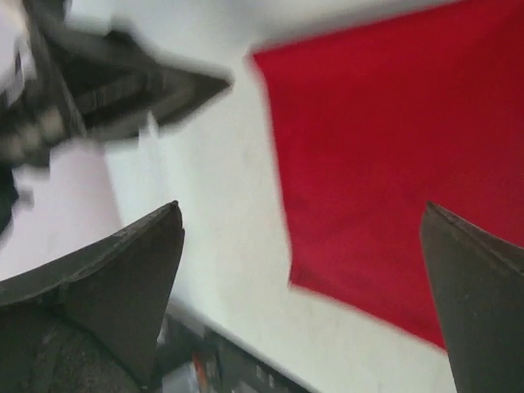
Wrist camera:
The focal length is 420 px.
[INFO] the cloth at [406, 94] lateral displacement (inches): 3 to the right
